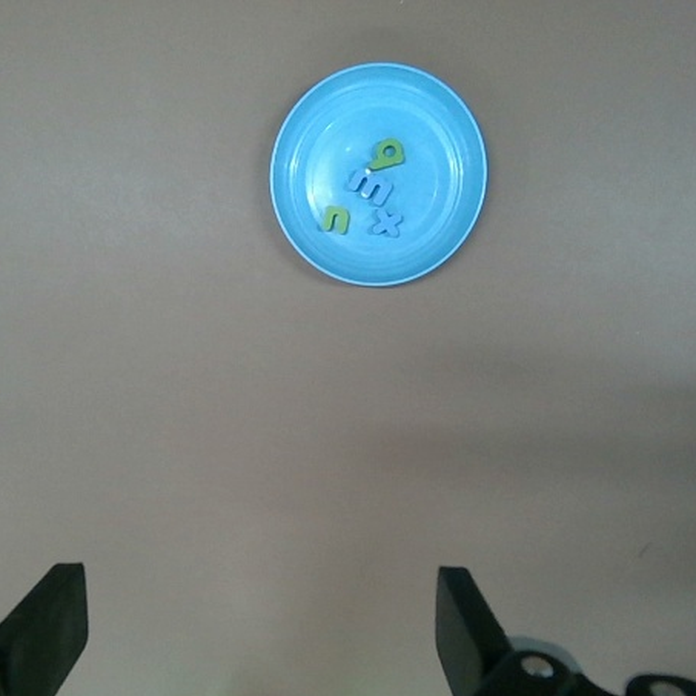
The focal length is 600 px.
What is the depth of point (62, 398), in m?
0.628
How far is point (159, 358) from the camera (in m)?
0.615
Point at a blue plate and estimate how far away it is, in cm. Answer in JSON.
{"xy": [380, 165], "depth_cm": 56.1}
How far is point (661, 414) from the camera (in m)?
0.600
